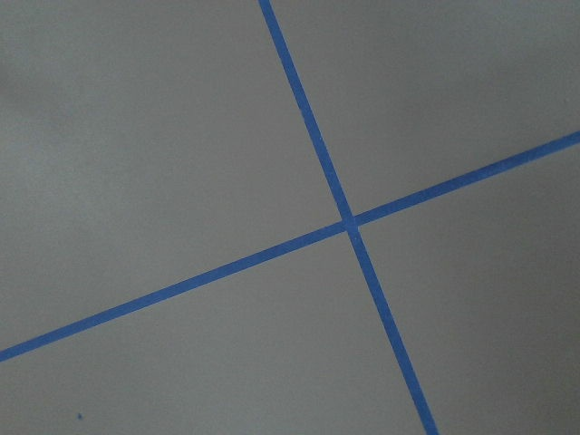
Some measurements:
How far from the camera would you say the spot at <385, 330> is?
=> 0.36 m.
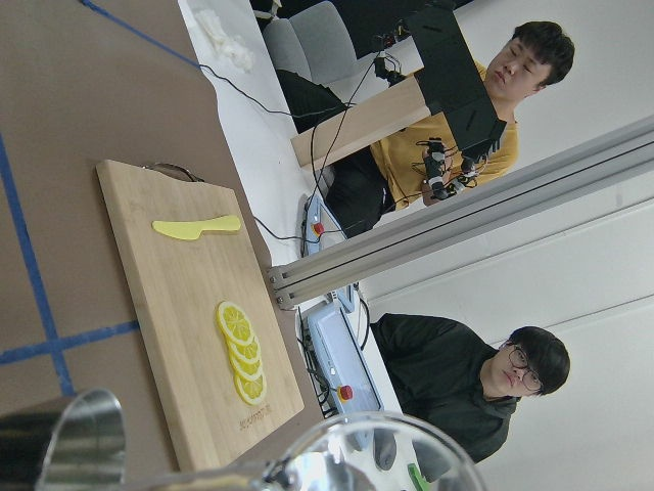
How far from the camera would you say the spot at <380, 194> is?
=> 1.69 m.
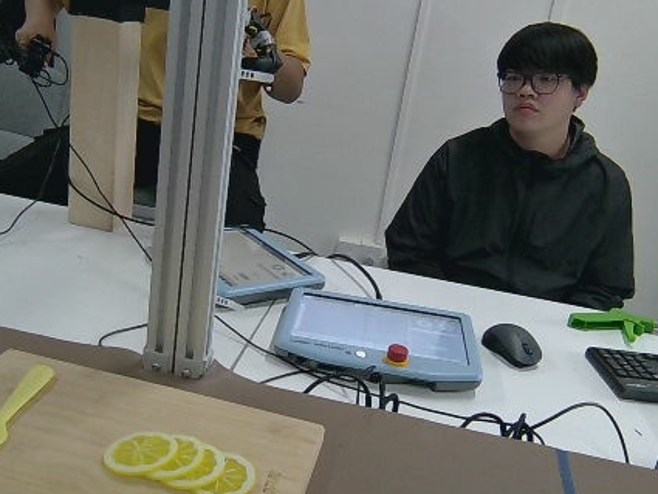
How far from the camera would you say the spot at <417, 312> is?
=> 1.18 m.
